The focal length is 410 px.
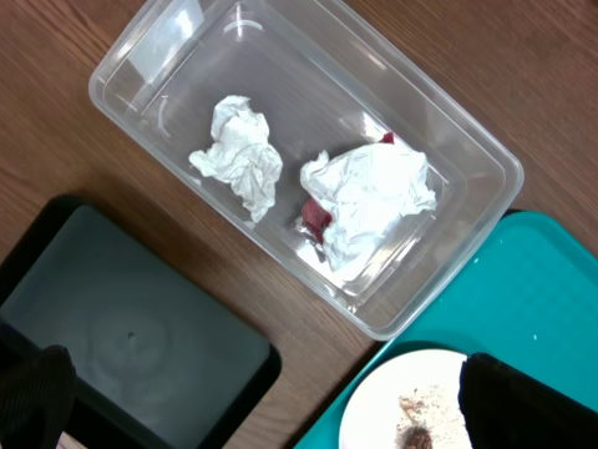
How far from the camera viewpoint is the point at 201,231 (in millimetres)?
410

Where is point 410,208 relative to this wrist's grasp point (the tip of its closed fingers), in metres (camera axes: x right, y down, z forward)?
(0.113, -0.049, 0.300)

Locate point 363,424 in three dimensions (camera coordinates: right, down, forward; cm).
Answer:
(6.5, 20.6, 42.0)

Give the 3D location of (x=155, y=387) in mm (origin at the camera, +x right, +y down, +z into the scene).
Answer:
(-149, 168, 406)

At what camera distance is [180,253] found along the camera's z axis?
0.41m

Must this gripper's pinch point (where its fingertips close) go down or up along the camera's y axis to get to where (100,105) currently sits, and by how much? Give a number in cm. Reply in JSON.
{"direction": "up", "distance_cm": 12.6}

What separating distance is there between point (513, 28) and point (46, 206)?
517 mm

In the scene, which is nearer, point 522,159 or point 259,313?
point 259,313

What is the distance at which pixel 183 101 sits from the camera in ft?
1.32

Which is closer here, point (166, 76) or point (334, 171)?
point (334, 171)

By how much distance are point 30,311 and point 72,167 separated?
0.498ft

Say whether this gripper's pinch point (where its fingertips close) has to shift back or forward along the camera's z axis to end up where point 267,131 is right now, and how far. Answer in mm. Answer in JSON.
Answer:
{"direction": "forward", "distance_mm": 299}

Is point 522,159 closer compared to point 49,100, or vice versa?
point 49,100

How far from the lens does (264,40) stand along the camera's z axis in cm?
41.0

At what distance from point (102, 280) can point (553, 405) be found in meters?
0.41

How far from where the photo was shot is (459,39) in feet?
1.43

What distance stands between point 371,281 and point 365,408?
130 mm

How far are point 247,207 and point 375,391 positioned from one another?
22.9 centimetres

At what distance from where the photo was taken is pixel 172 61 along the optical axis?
1.303 feet

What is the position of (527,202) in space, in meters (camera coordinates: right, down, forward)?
(0.243, -0.023, 0.448)

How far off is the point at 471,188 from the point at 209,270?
28.5 centimetres

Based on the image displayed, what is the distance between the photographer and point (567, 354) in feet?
1.49

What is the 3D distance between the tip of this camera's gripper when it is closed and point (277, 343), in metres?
0.34

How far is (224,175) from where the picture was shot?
385 millimetres

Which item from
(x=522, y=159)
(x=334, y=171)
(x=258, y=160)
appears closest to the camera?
(x=334, y=171)

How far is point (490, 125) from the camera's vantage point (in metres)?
0.44

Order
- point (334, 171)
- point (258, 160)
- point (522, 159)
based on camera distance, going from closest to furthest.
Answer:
point (334, 171) < point (258, 160) < point (522, 159)
